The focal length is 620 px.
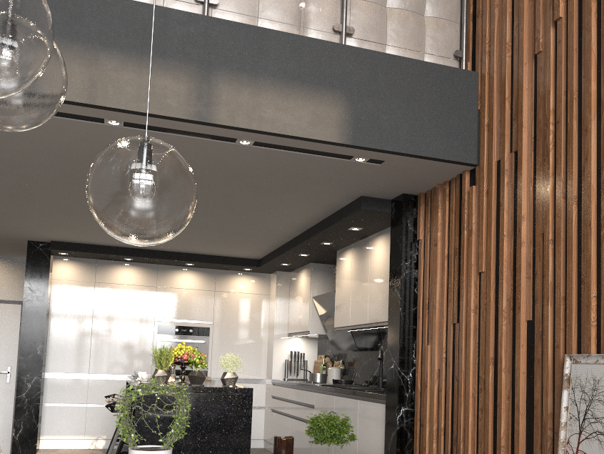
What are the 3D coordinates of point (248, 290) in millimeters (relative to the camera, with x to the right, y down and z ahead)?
(-704, 841, 8239)

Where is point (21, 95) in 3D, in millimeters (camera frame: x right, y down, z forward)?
(-560, -258, 1301)

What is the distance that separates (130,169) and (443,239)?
327cm

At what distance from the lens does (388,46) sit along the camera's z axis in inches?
161

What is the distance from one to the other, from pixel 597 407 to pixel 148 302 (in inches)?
239

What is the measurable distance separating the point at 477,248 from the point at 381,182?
2.94ft

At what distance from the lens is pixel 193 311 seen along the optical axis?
26.1ft

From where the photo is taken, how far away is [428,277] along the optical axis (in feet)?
14.6

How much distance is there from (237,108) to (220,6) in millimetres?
626

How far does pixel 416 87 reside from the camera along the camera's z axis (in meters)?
3.97

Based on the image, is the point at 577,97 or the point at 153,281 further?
the point at 153,281

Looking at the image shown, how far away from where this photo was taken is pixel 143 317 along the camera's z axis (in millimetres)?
7766

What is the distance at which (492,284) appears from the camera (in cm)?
367

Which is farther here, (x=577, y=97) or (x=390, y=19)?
(x=390, y=19)

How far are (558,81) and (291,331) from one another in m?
5.12

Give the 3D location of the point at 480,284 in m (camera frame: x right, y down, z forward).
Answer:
(1.10, 0.35, 3.82)

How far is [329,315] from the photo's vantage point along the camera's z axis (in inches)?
271

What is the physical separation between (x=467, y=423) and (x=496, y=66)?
7.15 ft

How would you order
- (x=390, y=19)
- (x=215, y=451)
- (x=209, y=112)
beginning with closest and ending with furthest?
(x=209, y=112) → (x=390, y=19) → (x=215, y=451)

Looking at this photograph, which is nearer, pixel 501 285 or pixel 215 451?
pixel 501 285

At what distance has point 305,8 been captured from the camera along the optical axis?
3.93 metres

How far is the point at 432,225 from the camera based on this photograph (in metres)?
4.47

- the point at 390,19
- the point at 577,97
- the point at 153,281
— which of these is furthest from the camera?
the point at 153,281
